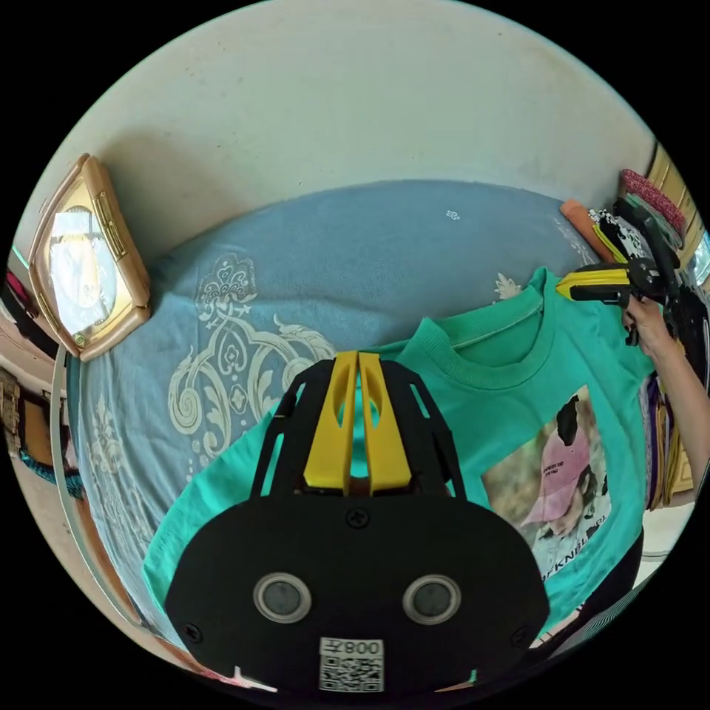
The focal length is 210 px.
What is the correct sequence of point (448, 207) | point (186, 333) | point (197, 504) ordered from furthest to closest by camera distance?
point (448, 207)
point (186, 333)
point (197, 504)

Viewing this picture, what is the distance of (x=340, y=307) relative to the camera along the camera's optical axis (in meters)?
0.278

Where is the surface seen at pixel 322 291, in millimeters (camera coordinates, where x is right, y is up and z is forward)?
(-50, 101, 287)

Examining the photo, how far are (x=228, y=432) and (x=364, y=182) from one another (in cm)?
55.3

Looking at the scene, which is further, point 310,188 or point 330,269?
point 310,188

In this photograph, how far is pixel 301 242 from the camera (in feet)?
1.048

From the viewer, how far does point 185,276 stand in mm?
316

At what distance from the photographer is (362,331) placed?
26.7 cm

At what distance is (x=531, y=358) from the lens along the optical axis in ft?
0.788

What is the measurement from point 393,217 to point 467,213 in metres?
0.171

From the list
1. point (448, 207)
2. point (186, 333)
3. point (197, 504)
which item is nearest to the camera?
point (197, 504)

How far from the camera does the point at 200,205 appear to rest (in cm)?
30.3

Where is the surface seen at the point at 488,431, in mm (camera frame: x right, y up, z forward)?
(154, -82, 209)

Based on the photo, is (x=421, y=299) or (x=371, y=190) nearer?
(x=421, y=299)

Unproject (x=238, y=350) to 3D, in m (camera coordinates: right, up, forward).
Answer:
(-0.170, 0.016, 0.268)

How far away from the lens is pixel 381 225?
0.322 meters

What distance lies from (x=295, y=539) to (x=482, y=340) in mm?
284

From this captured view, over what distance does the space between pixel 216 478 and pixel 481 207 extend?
696 millimetres

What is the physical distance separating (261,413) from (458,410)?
0.240m

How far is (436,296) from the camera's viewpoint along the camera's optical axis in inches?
10.97

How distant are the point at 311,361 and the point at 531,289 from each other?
0.370 metres

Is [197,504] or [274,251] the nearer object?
[197,504]

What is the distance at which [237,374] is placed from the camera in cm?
25.7
